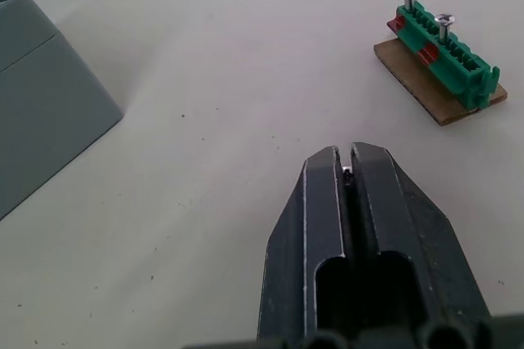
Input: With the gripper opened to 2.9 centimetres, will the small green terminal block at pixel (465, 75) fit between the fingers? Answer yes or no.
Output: yes
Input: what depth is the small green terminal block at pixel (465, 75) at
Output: 0.117 metres
